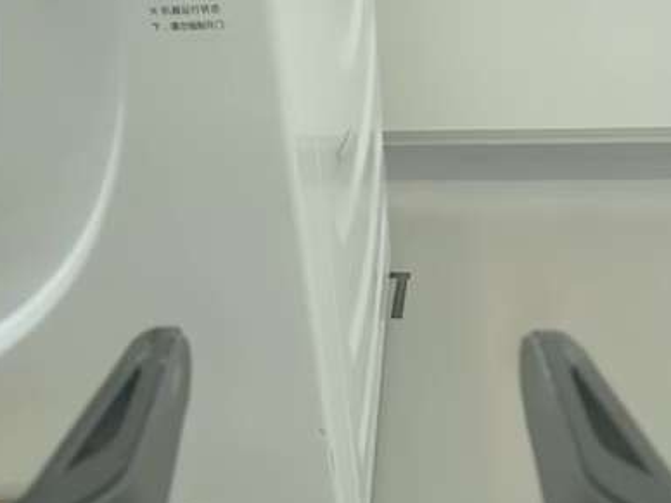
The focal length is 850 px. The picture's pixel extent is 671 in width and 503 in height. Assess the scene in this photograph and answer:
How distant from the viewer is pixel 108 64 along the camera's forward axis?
336mm

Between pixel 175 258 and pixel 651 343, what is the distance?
525 millimetres

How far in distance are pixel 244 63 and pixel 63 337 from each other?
0.169m

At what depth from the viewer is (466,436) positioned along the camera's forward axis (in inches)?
26.49

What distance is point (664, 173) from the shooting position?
1.003 m

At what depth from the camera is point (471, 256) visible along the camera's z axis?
0.887 metres

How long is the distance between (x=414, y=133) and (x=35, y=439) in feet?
2.086

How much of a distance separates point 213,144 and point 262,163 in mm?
20

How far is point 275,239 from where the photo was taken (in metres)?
0.362

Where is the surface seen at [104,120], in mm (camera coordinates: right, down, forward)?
(-94, -53, 348)

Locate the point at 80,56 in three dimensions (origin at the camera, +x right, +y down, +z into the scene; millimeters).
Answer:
(-101, -77, 338)

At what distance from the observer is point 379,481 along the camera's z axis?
0.640 m

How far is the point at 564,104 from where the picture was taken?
943 mm

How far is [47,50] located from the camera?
0.339 meters

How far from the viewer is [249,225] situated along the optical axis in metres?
0.359

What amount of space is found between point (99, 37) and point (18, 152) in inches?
2.77

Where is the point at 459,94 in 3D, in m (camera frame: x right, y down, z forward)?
(0.136, -0.172, 0.949)
